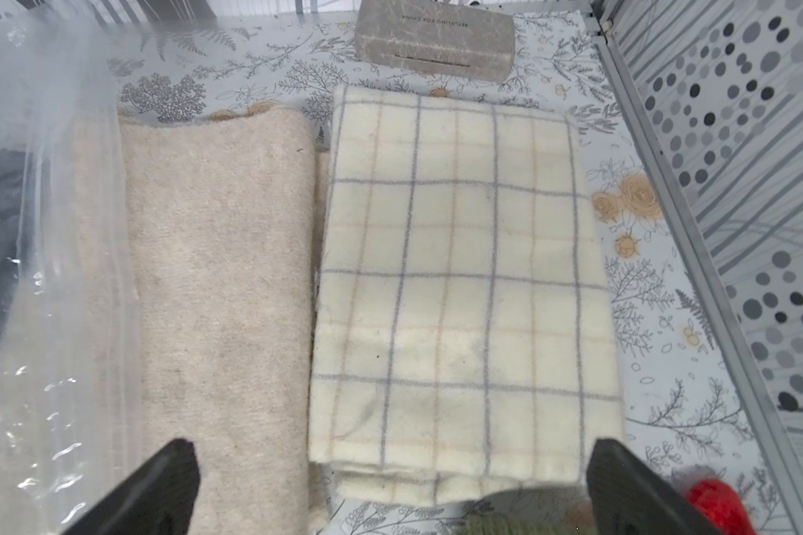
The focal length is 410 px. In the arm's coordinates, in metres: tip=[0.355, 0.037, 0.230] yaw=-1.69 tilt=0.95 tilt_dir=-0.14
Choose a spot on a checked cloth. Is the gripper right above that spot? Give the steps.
Checked cloth: pixel (459, 276)
Going straight down, the gripper lands at: (385, 460)
Gap right in the picture ≈ 0.051 m
Gap up in the picture ≈ 0.108 m
Picture right, in the arm's axes = (cos(yaw), sin(yaw)) = (cos(-1.69), sin(-1.69)) = (-0.119, -0.993)
Picture up, in the arm's axes = (-sin(yaw), cos(yaw)) = (0.993, -0.119)
Move = gap right × picture right + gap up × picture up = 0.051 × (-0.119, -0.993) + 0.108 × (0.993, -0.119) = (0.101, -0.063) m
Goal = tip + move = (0.355, 0.037) + (0.101, -0.063) = (0.456, -0.026) m
Distance to move = √(0.101² + (-0.063)²) = 0.119 m
Lined up (within 0.02 m)? 0.119 ≥ 0.02, so no
